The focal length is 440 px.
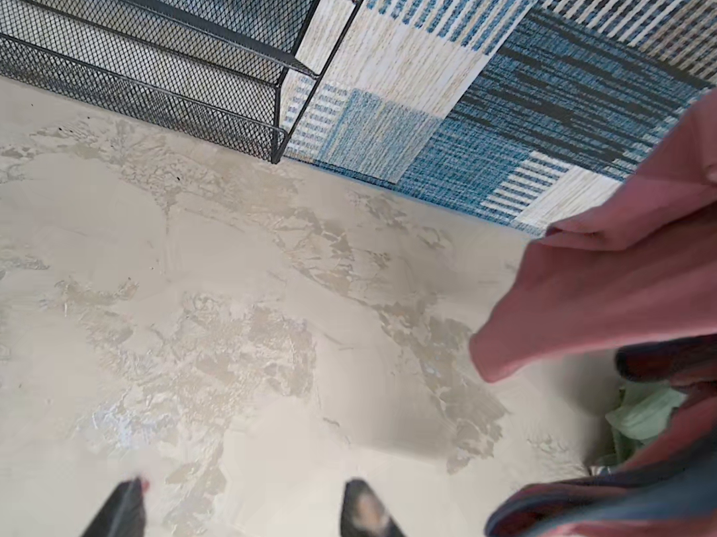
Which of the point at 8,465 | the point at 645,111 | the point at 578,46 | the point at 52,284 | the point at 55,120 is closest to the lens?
the point at 8,465

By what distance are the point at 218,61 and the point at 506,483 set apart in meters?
0.513

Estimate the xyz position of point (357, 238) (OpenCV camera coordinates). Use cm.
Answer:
(-0.8, -3.6, 57.5)

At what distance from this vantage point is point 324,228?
0.556 metres

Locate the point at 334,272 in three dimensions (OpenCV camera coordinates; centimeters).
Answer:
(-3.3, 0.3, 52.6)

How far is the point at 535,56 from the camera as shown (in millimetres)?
572

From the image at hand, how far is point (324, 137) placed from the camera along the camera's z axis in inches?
23.89

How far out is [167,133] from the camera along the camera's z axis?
1.655ft

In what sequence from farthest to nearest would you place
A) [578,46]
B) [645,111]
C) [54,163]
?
1. [645,111]
2. [578,46]
3. [54,163]

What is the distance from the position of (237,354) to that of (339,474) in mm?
133

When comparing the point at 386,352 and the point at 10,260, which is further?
the point at 386,352

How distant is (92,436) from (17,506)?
0.063 m

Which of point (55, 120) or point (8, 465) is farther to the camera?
point (55, 120)

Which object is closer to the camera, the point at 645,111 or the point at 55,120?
the point at 55,120

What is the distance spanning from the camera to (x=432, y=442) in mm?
478

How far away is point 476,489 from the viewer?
0.478 m

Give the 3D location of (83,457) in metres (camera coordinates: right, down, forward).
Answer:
(-0.206, 0.135, 0.301)

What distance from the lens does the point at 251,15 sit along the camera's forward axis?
45.0 cm

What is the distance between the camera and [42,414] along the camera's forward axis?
29.7cm

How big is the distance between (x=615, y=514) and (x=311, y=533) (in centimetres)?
22.5

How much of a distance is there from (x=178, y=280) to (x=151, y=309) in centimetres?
4.2

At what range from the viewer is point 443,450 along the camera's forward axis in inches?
18.88

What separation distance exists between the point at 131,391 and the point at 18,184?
0.230m
